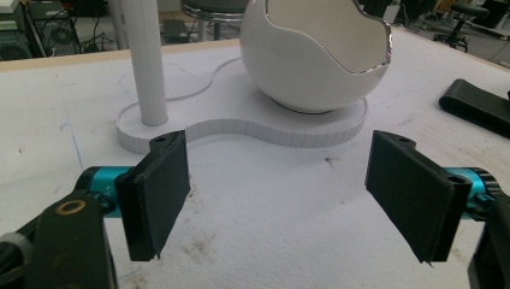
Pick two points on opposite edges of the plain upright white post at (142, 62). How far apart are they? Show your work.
True size ≈ 1.9 cm
Endpoints: (132, 63), (161, 61)
Apparent size = √((161 - 132)² + (63 - 61)²) = 29 px
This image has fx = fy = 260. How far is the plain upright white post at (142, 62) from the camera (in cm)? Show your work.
Depth = focal length × true size / apparent size = 260 × 1.9 / 29 = 17.0 cm
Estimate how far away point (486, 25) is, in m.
3.581
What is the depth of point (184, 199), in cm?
10.2
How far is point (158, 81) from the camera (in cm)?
18.7
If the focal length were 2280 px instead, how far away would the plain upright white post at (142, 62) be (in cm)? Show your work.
Depth = focal length × true size / apparent size = 2280 × 1.9 / 29 = 149.4 cm
